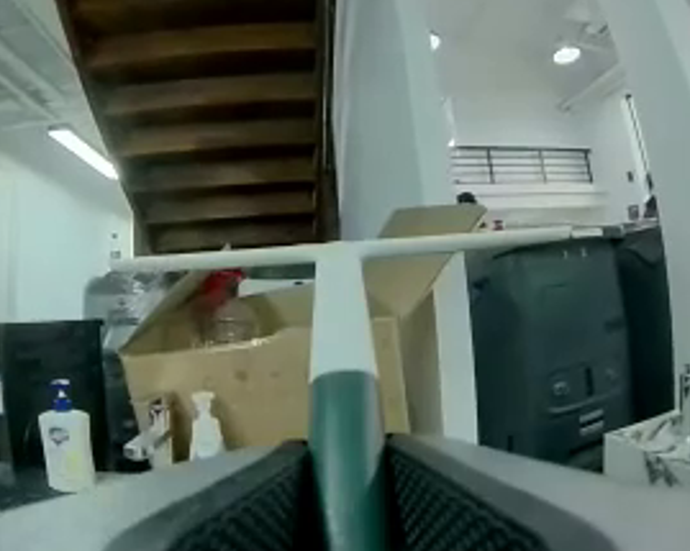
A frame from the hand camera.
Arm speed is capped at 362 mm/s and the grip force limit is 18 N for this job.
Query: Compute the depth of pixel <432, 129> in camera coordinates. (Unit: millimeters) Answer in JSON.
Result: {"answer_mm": 1000}
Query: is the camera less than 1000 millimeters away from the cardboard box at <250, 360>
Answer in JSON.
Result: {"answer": true}
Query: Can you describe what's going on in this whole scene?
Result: A gripper with dark textured fingers holds a T-shaped tool with a green and white handle in a bright, white-walled room. Behind it are an open cardboard box, some pump bottles and a large dark plastic container. Wooden stairs rise overhead, and a railing is visible on an upper level at the right.
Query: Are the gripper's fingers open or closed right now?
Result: The gripper is closed around a green and white handle.
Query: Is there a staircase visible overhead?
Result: Yes, a wooden one.
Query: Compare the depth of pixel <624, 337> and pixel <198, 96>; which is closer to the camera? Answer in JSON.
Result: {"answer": "pixel <624, 337>"}
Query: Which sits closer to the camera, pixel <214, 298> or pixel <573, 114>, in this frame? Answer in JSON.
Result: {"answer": "pixel <214, 298>"}
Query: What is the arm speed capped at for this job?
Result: The arm speed is capped at 362 mm/s.
